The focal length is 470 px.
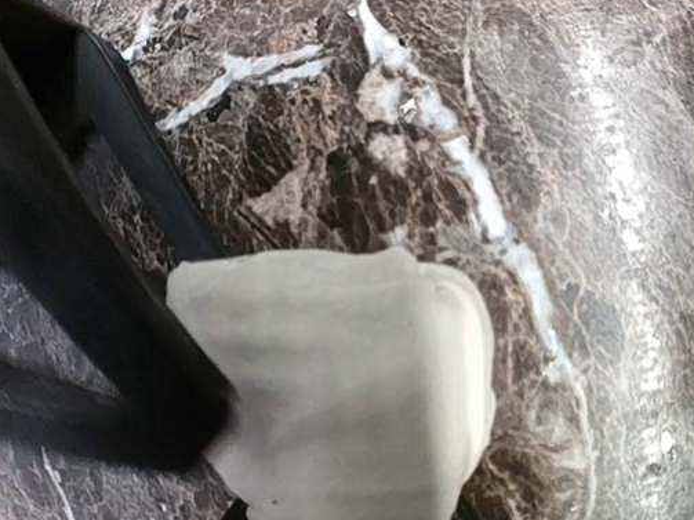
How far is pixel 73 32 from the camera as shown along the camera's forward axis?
0.294 feet

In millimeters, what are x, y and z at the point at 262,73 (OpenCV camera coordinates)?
(-22, -49, 117)

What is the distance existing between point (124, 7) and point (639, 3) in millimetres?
157

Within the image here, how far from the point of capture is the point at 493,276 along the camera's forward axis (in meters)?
0.098

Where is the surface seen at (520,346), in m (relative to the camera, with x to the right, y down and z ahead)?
(0.037, 0.019, 0.096)

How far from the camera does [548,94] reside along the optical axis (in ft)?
0.313

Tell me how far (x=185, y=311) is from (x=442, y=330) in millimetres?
41

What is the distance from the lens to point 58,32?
0.083m

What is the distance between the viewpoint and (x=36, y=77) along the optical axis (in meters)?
0.088

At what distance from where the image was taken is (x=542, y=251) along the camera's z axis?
95mm

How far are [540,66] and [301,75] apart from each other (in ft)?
0.192

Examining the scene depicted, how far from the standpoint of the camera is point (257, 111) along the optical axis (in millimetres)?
117

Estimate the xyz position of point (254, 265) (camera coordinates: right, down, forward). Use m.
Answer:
(-0.015, 0.001, 0.074)

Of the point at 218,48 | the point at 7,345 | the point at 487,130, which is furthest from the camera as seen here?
the point at 7,345

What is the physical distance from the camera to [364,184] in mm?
107

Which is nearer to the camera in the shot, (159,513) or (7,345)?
(159,513)

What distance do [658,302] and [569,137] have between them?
0.135ft

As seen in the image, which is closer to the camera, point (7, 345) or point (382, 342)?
point (382, 342)

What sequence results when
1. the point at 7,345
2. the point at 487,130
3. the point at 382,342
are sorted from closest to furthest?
1. the point at 382,342
2. the point at 487,130
3. the point at 7,345

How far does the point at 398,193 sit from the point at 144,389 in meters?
0.071

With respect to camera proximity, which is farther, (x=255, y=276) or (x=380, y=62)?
(x=380, y=62)

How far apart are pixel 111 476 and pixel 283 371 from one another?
106mm

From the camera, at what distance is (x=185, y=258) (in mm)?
108
